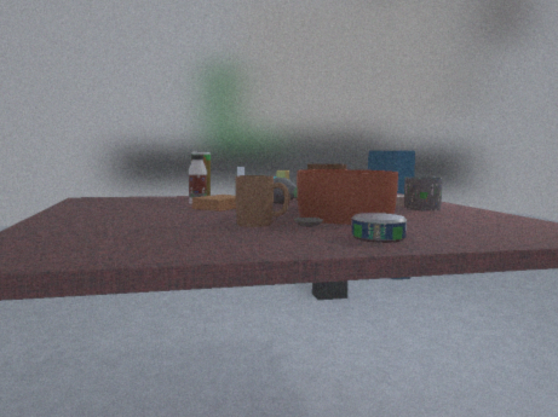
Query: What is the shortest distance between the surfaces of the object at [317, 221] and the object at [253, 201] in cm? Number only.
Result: 2.2
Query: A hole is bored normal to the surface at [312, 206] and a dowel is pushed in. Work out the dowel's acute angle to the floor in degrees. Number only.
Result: 6
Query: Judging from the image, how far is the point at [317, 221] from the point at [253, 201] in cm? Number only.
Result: 12.2
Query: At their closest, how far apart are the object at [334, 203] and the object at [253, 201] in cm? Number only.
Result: 6.9
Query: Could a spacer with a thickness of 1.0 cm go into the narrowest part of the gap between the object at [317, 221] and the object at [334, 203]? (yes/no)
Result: Yes
